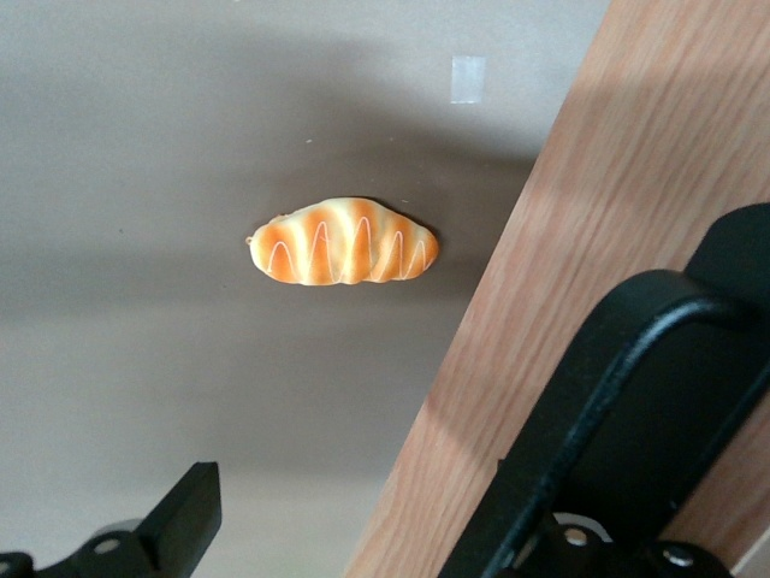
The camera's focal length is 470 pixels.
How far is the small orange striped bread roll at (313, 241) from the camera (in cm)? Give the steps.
Physical span: about 13.1 cm
Edges: (249, 245), (433, 236)
Span in the image = sqrt((433 - 249)^2 + (245 - 236)^2) = 184 px
Depth = focal length * physical span / span in the image = 470 * 13.1 / 184 = 33.5 cm
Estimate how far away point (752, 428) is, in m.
0.096
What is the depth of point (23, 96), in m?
0.260
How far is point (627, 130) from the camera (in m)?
0.136
